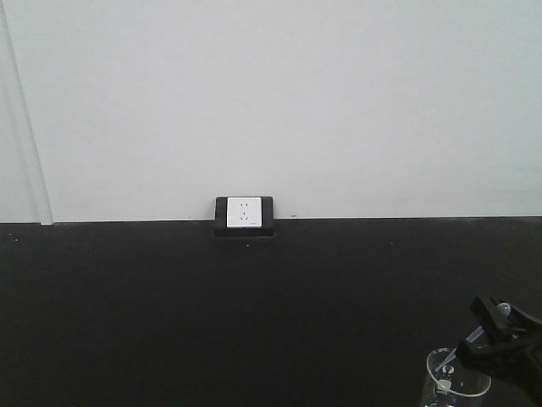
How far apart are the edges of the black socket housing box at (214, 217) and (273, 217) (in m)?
0.147
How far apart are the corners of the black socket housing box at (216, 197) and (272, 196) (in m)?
0.145
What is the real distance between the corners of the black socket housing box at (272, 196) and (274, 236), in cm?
11.4
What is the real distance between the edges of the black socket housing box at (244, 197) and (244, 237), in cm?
11.1
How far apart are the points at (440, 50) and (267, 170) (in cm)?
48.9
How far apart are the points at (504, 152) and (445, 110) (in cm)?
19.3
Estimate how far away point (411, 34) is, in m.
0.940
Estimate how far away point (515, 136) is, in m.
1.039
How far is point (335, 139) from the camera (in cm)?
102.8
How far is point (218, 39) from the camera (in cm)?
92.2
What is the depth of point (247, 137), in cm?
102.4
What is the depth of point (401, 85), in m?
0.985
